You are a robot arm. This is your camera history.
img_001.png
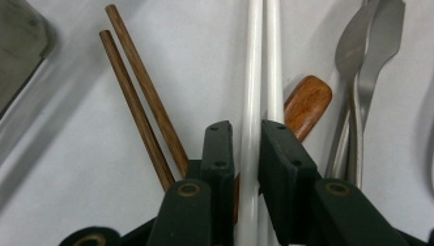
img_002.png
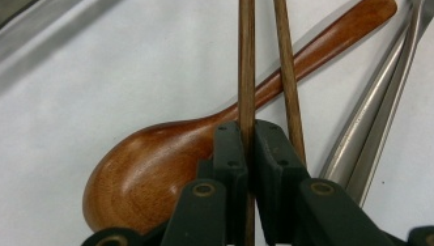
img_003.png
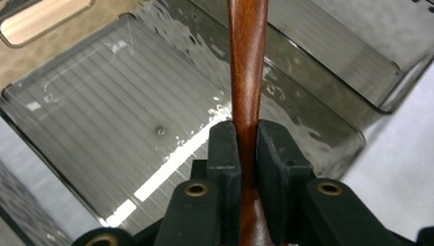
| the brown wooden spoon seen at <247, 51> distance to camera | 9 centimetres |
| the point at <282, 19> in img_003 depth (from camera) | 33 centimetres |
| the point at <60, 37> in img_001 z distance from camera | 13 centimetres |
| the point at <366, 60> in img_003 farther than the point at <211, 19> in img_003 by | 10 centimetres |
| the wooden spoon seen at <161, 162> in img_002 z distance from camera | 12 centimetres |
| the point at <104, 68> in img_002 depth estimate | 13 centimetres |
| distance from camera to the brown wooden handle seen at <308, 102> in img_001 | 12 centimetres |
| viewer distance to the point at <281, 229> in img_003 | 8 centimetres |
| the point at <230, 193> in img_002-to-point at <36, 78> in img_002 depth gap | 6 centimetres |
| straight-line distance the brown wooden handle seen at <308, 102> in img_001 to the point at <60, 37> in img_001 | 11 centimetres |
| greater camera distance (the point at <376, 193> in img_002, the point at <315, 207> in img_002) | the point at <376, 193> in img_002 |
